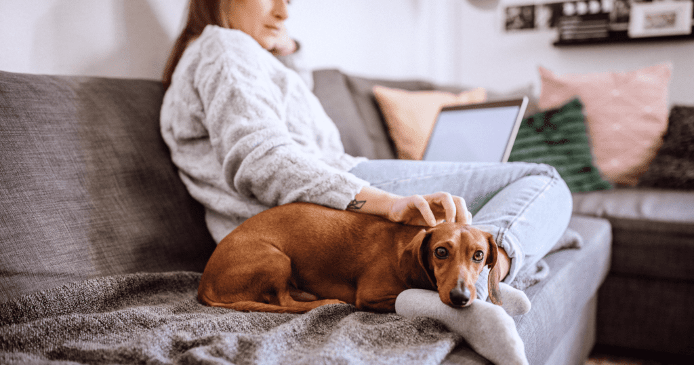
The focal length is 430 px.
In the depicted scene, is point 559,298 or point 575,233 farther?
point 575,233

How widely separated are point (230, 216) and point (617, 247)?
1458 mm

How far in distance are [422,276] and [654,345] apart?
53.2 inches

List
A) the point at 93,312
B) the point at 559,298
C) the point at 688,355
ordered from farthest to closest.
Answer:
1. the point at 688,355
2. the point at 559,298
3. the point at 93,312

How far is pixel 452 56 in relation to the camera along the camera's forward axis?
3.83 metres

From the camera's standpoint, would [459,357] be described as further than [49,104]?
No

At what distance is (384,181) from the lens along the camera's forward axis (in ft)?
3.82

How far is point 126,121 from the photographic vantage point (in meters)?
1.16

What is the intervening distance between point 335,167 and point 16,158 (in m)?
0.72

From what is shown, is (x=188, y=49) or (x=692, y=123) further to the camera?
(x=692, y=123)

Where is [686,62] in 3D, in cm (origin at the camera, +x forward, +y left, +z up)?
(298, -234, 83)

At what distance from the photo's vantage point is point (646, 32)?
9.93ft

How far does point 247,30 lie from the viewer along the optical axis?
131 cm

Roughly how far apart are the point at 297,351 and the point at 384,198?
397mm

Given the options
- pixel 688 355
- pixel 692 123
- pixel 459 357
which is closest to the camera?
pixel 459 357

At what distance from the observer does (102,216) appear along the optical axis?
1011 millimetres

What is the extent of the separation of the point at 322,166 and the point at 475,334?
1.63 ft

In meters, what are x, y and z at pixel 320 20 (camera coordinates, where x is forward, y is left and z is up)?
(2.42, 0.15, 0.91)

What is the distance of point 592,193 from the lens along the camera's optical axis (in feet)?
6.57

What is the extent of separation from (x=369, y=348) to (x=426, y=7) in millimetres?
3517

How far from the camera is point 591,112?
7.29ft

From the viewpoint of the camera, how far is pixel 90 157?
104 cm

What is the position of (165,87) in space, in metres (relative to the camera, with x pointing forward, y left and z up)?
(1.36, 0.57, 0.30)
